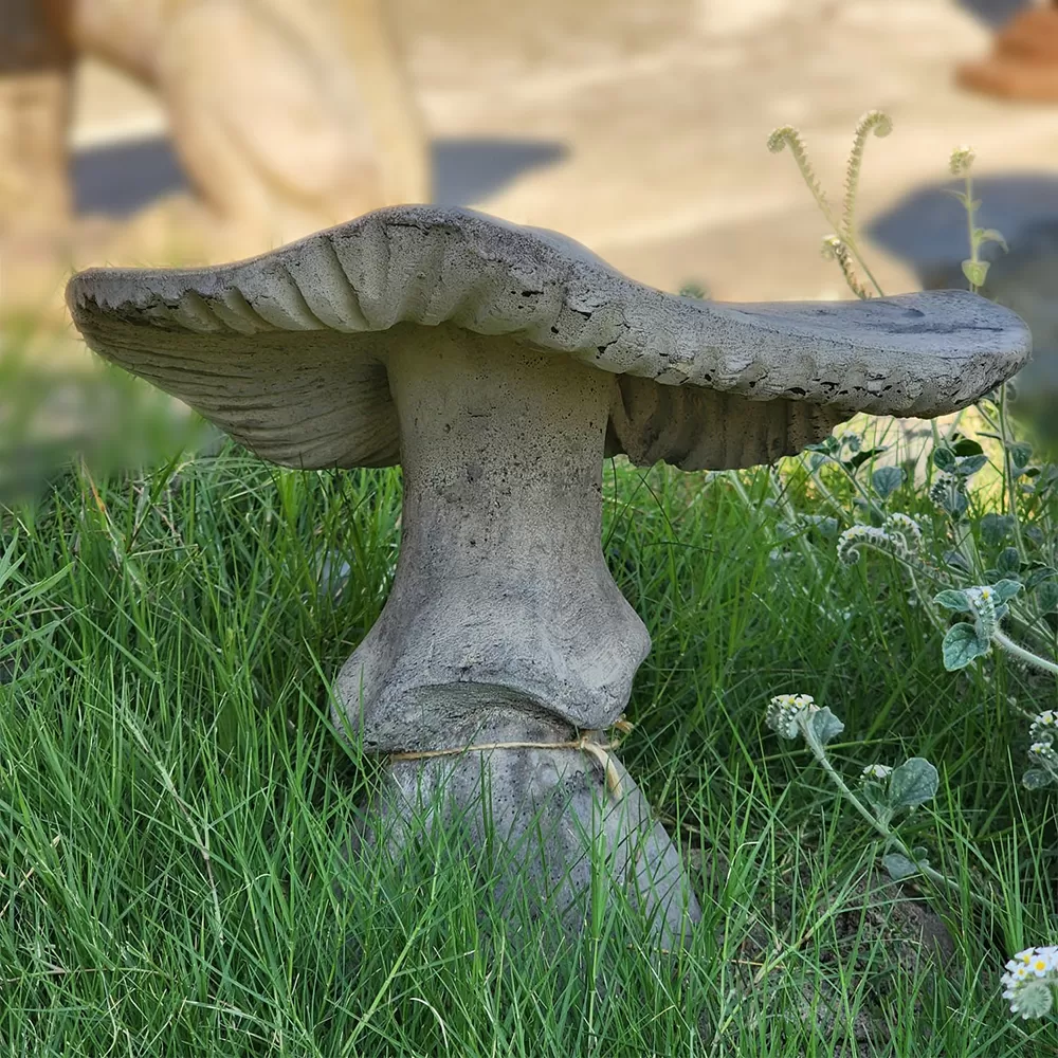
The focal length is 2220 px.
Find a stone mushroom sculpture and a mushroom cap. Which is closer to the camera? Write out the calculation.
Stone mushroom sculpture: pixel (518, 473), depth ~ 102.7 cm
Mushroom cap: pixel (533, 295), depth ~ 88.6 cm
Compare the depths: 88.6 < 102.7
Closer to the camera: mushroom cap
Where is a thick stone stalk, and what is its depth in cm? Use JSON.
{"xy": [494, 552], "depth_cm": 103.1}
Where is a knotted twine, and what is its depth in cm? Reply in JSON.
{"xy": [573, 743], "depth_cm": 104.1}
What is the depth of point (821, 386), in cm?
94.6
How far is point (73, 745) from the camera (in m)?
1.087
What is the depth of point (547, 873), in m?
0.994
